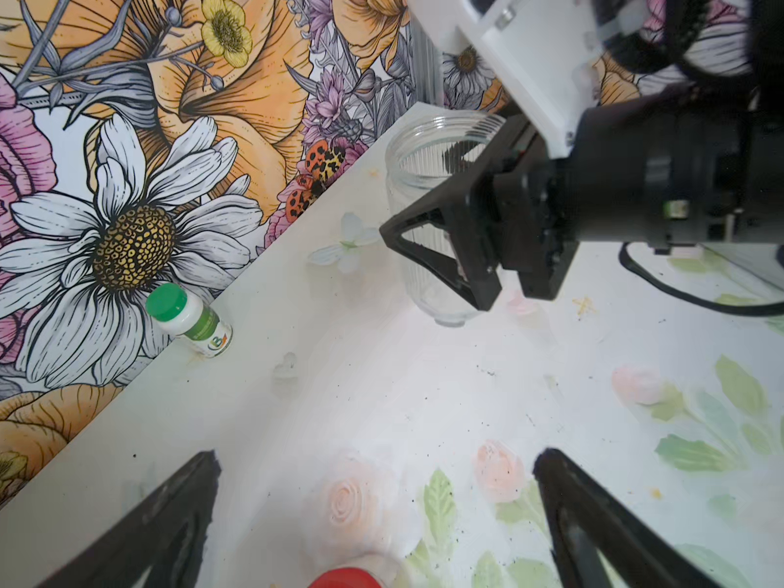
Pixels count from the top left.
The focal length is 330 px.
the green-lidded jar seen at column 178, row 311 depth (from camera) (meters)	0.366
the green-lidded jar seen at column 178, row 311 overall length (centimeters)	10.5
